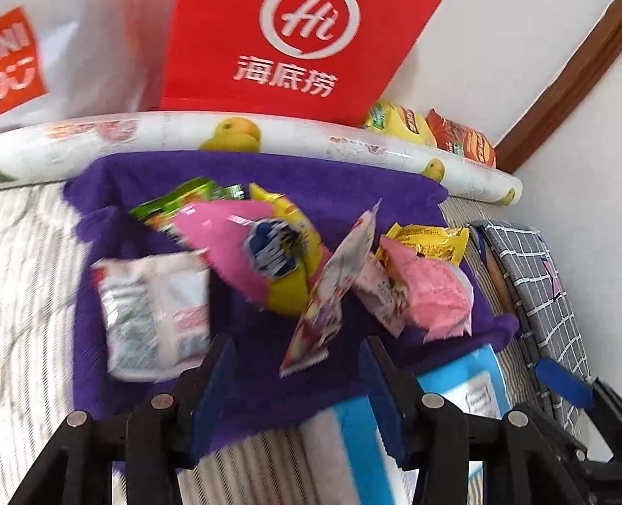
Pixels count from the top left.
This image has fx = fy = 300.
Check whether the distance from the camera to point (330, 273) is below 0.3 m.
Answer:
yes
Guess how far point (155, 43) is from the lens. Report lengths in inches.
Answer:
about 8.6 in
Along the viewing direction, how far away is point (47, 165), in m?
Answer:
about 0.167 m
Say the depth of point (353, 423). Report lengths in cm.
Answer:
about 13.5 cm
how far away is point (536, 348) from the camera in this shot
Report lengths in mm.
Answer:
about 292 mm
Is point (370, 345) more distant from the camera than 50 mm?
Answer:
yes
